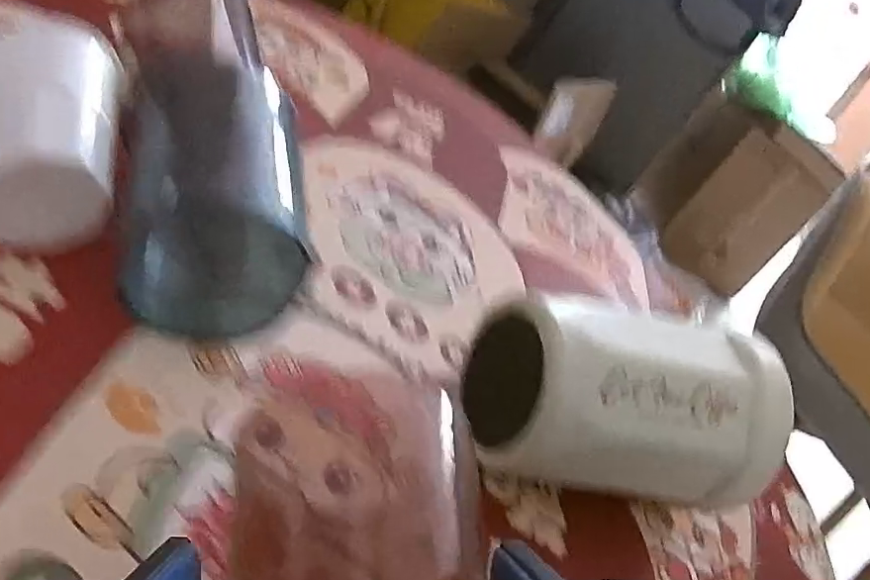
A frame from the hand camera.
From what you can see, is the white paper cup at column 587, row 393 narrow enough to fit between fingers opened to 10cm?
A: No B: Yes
B: Yes
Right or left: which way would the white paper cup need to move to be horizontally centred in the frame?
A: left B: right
A: left
